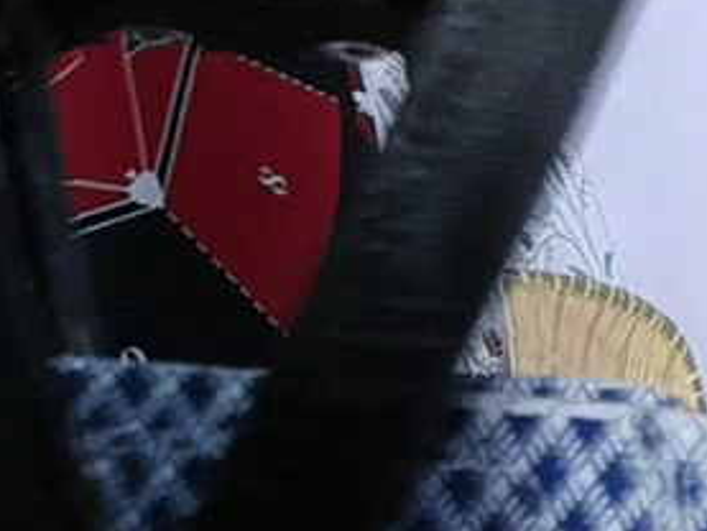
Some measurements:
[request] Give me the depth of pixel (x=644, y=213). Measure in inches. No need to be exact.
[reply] 22
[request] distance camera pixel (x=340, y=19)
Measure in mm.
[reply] 74
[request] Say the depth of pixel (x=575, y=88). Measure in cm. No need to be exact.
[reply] 5
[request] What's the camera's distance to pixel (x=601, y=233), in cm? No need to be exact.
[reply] 57
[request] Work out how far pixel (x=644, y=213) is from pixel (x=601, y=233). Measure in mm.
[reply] 33
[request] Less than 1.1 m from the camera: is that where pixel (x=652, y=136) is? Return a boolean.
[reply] True
